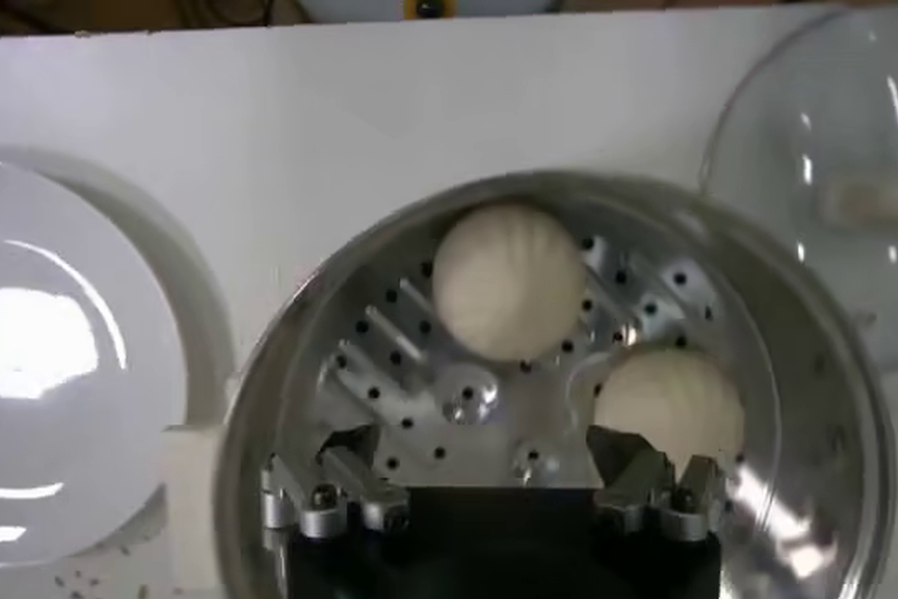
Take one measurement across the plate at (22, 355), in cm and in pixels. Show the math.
Actual size ≈ 29.7 cm
Edge pixels: (54, 183), (54, 560)
Size in pixels = 560 - 183 = 377 px
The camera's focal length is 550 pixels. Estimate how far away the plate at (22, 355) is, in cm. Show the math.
Distance = focal length × actual size / size in pixels = 550 × 29.7 / 377 = 43.3 cm
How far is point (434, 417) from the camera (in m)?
0.302
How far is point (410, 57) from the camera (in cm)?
41.5
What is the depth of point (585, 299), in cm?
29.5
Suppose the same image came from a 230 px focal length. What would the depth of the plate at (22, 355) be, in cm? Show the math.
Distance = focal length × actual size / size in pixels = 230 × 29.7 / 377 = 18.1 cm
